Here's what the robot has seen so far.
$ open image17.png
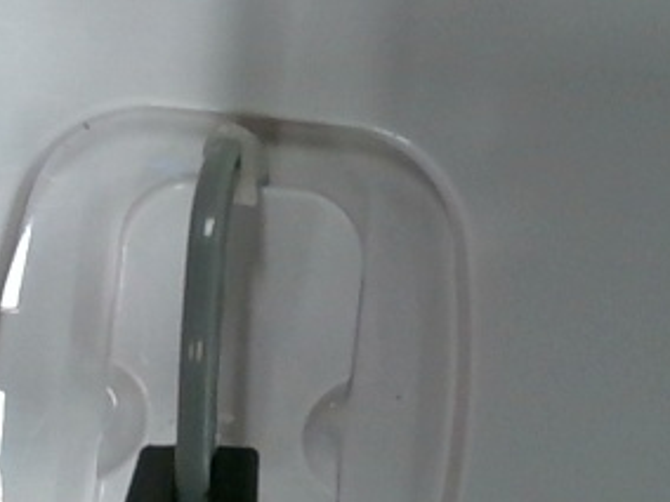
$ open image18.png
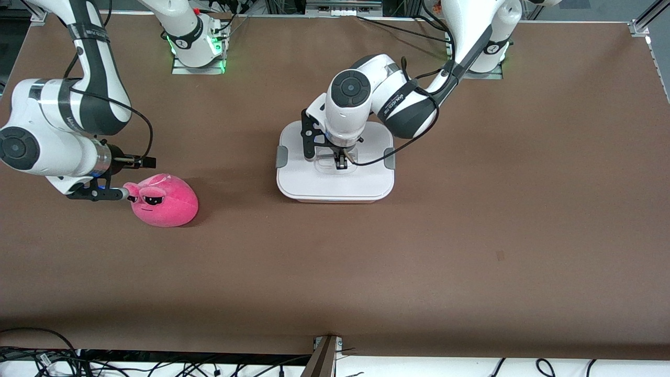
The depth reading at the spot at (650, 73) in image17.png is 23 cm.
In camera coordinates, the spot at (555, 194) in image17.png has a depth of 23 cm.
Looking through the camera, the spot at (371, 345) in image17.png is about 23 cm away.
